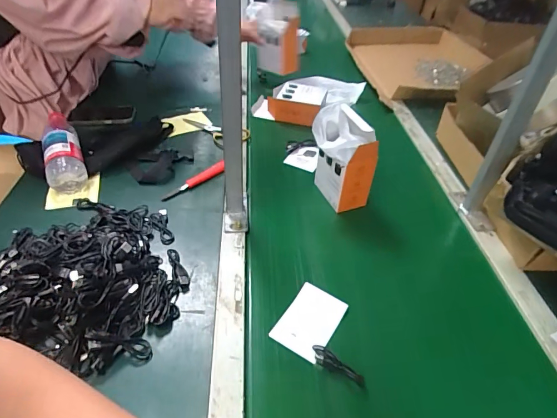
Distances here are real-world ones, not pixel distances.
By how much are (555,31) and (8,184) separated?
104.7 centimetres

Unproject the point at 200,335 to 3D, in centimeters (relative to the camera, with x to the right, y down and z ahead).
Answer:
(-10.3, 16.6, 48.3)

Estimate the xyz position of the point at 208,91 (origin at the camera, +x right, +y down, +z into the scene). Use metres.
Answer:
(-0.218, -0.363, 1.141)

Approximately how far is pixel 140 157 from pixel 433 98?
2.730 ft

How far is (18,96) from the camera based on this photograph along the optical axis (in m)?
0.866

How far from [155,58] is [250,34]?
13.03 inches

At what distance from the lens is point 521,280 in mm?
569

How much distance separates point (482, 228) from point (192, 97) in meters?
0.892

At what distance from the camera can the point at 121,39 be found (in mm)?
719

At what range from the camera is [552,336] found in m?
0.500

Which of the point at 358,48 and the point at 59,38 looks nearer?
the point at 59,38

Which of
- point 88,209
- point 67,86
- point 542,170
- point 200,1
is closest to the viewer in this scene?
point 542,170

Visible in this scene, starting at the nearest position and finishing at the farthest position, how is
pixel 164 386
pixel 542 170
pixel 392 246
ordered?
pixel 164 386 → pixel 542 170 → pixel 392 246

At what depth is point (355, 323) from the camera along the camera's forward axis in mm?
754

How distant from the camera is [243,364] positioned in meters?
0.458

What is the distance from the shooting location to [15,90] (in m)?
0.851

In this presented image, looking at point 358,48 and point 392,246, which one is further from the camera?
point 358,48

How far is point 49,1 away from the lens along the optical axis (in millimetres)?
628

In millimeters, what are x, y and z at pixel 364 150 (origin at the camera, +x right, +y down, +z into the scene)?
(141, -96, 602)

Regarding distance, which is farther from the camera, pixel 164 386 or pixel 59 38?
pixel 59 38

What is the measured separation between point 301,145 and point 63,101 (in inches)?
23.68

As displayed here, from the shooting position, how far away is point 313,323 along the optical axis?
50.7cm

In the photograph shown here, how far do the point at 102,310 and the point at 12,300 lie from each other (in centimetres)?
11.3
